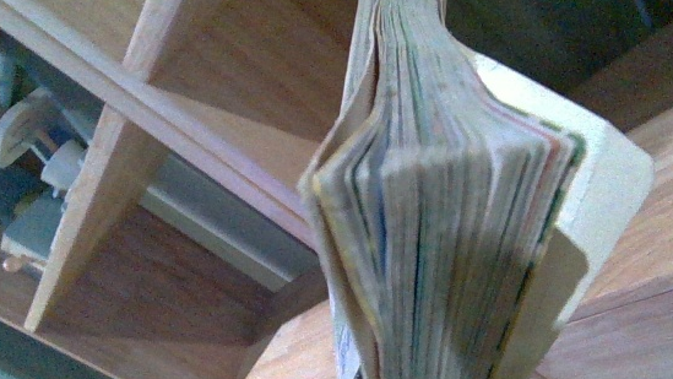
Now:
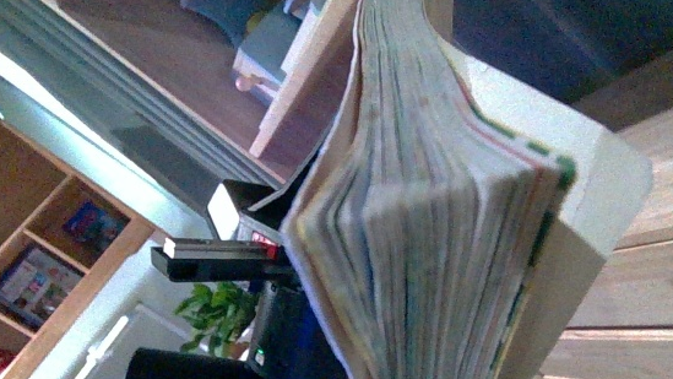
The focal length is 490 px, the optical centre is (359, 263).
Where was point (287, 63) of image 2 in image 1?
[56, 245]
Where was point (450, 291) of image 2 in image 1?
moved
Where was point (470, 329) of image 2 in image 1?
moved
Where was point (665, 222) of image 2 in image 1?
hidden
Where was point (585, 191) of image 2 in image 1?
moved
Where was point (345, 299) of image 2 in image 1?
moved
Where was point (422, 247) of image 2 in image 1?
moved
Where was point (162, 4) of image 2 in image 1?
out of view
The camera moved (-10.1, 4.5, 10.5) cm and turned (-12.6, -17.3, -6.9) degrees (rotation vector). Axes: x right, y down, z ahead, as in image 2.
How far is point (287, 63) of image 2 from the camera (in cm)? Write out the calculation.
Match in image 1: (56, 245)
Lens distortion: small
Corrected for the turn = (56, 245) rotated by (12.6, 17.3, 6.9) degrees = (236, 118)
Shift in y = 118 − 63 = 55 px
Pixels from centre = 118 − 263 = -145 px
Depth = (focal length × move down − pixels from centre × move ahead) ÷ shift = (490 × 4.5 − (-145) × 10.5) ÷ 55 = (2205 − (-1522.5)) ÷ 55 = 3727.5 ÷ 55 = 67.8 cm
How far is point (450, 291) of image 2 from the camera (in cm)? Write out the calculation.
Match in image 1: it moved, so can't triangulate
Estimated depth ≈ 6.3 cm
